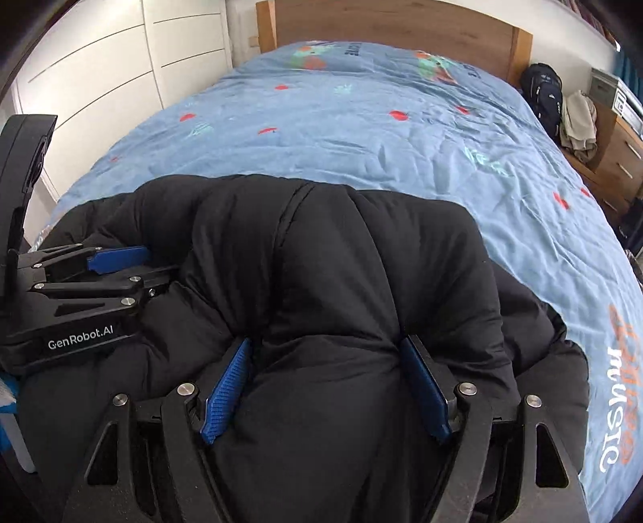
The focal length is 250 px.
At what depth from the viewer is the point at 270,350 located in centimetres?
9.7

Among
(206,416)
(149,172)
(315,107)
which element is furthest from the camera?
(315,107)

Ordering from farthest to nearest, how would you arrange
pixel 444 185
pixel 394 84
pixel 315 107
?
pixel 394 84, pixel 315 107, pixel 444 185

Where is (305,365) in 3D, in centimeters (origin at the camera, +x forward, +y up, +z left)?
(8.7, -3.4, 0.8)

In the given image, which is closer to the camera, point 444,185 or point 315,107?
point 444,185

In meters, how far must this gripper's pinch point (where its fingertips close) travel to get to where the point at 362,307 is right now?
0.041

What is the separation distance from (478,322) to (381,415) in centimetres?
5.8

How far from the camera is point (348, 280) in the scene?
9.9cm

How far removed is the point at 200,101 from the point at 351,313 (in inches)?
35.38

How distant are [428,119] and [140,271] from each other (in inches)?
21.58

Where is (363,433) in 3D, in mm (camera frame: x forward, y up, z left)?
(72, -55, -12)

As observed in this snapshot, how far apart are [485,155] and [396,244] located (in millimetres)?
386

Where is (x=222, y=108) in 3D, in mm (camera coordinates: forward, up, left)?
(498, 433, 272)

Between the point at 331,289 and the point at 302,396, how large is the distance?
1.65 inches

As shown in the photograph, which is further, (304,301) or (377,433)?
(304,301)

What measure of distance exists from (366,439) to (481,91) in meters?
1.075

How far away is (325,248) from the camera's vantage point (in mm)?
102

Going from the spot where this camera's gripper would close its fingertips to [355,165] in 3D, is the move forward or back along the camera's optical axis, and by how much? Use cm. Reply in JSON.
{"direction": "forward", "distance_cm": 17.1}

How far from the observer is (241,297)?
0.365ft

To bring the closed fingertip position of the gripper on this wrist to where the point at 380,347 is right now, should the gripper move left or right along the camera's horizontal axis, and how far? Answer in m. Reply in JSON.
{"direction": "right", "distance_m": 0.021}

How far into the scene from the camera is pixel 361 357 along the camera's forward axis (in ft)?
0.295

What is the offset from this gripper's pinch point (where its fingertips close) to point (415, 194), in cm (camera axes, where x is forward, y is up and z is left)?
(14.0, 13.0, -10.3)

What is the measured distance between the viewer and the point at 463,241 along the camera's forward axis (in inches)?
4.20

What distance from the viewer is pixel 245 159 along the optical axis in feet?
1.033

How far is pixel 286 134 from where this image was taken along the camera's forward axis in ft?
1.163

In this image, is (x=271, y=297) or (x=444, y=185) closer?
(x=271, y=297)

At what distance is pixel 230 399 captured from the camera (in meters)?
0.078
